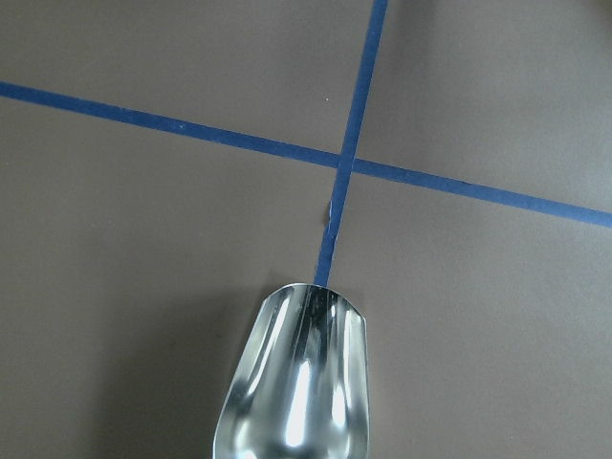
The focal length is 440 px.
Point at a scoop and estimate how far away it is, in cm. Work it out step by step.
Position in the image: (296, 401)
Edges: (235, 371), (366, 371)
Span in the image = 366 − 235 = 131 px
Real span ≈ 8.9 cm
Distance = focal length × real span ÷ span in the image = 440 × 8.9 ÷ 131 = 29.9 cm
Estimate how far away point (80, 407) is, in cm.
30.8
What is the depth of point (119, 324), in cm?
30.9
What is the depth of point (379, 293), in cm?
31.6
